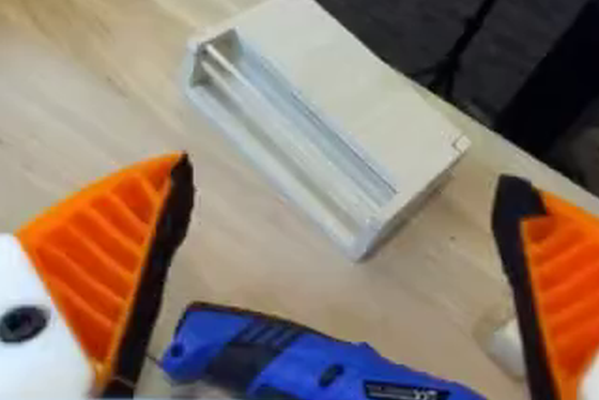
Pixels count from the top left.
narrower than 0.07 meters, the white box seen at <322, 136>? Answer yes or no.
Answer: no
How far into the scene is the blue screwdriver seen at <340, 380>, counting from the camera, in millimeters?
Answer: Close to 373 millimeters.
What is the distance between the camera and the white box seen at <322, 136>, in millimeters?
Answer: That's 477 millimeters.
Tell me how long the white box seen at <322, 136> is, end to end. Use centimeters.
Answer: My estimate is 18.5 centimeters.
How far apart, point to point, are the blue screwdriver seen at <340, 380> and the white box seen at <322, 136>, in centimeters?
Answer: My estimate is 17.0 centimeters.
